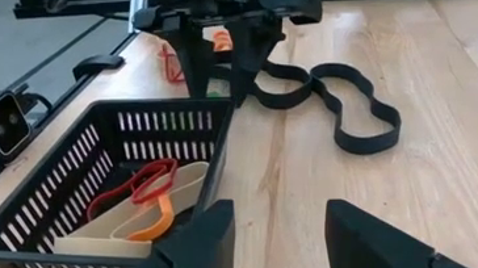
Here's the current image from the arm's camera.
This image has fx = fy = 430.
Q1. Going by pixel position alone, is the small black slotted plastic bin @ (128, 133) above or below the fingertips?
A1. above

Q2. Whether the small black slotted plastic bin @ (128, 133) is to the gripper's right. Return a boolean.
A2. false

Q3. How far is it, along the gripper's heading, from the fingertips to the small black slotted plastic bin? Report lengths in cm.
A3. 21.1 centimeters

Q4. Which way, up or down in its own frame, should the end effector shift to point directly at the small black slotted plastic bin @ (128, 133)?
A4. down

